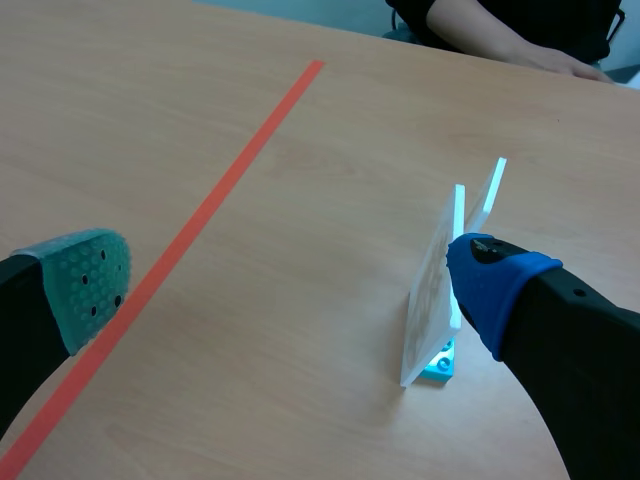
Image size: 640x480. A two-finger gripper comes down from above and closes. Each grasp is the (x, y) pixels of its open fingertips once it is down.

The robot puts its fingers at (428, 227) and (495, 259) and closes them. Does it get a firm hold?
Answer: No

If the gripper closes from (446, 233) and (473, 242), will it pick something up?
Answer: No

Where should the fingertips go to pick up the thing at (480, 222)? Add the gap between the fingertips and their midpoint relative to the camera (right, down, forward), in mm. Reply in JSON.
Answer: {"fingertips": [[462, 201], [500, 214]], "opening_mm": 30, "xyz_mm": [125, -24, 313]}

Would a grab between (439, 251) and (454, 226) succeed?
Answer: No

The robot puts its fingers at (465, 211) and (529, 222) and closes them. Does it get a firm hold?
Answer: No

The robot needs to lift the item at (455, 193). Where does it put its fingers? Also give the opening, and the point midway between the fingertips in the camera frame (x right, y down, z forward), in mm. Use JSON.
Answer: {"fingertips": [[424, 231], [470, 238]], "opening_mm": 29, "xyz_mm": [78, -2, 254]}

